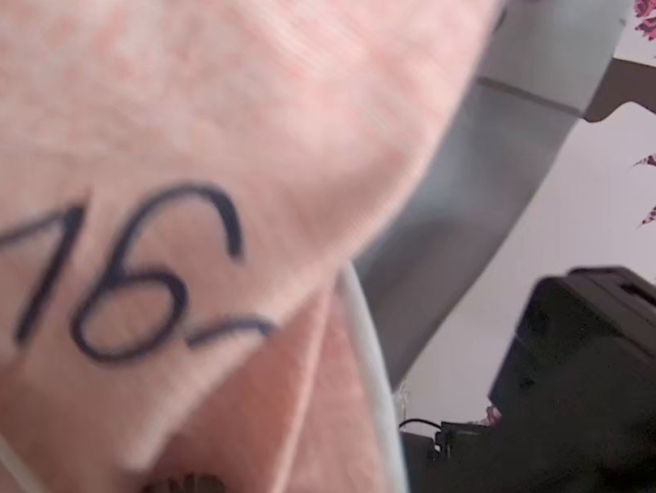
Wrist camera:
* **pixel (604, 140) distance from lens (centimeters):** 73
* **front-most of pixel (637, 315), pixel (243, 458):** pixel (243, 458)
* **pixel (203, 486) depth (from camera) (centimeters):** 9
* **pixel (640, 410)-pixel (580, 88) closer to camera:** pixel (640, 410)
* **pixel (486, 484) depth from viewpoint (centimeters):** 11
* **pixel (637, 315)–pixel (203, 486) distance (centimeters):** 10
